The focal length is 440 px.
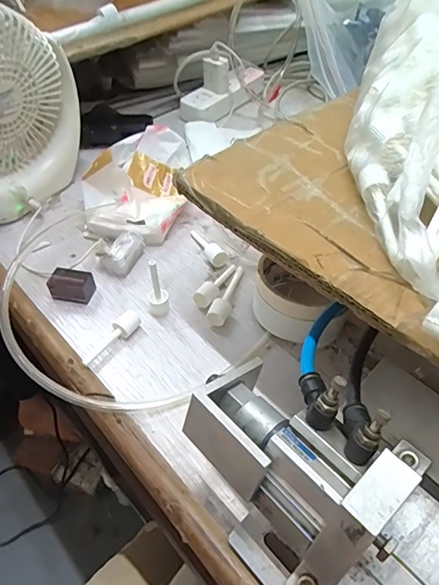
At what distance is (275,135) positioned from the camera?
1.244 ft

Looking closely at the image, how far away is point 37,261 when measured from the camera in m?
0.49

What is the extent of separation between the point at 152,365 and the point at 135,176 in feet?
0.79

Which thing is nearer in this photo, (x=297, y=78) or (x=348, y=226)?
(x=348, y=226)

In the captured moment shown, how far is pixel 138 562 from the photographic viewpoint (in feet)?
1.62

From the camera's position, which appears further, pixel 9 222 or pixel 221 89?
pixel 221 89

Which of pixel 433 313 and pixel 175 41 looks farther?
pixel 175 41

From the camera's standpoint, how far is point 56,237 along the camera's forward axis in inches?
19.70

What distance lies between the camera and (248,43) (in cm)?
74.7

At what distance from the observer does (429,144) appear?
0.757 ft

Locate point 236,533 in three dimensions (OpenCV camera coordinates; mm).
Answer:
(11, 154, 282)

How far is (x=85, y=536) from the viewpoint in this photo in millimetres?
968

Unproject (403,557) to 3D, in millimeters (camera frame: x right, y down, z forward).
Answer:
(105, 152, 253)

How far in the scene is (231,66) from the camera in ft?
2.10

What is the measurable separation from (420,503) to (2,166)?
1.711 feet

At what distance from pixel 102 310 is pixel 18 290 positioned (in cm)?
8.0

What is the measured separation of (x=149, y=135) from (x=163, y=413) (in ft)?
1.05

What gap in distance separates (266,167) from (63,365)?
0.780 ft

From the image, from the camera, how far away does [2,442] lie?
1063 mm

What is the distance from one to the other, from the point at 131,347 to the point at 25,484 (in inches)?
31.84

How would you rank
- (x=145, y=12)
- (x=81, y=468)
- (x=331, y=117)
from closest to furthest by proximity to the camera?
(x=331, y=117), (x=145, y=12), (x=81, y=468)

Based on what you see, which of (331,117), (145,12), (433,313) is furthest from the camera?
(145,12)

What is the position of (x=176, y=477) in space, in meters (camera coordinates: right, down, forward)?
(-0.031, 0.131, 0.315)
